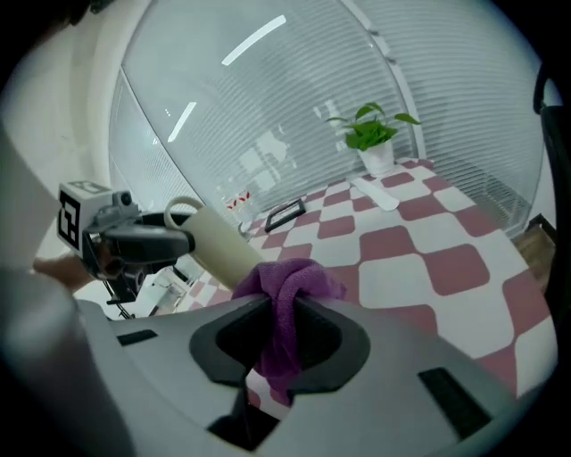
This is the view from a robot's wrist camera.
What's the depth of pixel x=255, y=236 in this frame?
About 486 mm from the camera.
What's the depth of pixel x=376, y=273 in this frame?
About 160 mm from the camera.
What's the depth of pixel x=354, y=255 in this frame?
About 204 mm from the camera.
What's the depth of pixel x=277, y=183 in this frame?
About 602 mm from the camera.
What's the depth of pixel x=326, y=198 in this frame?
About 422 mm from the camera.
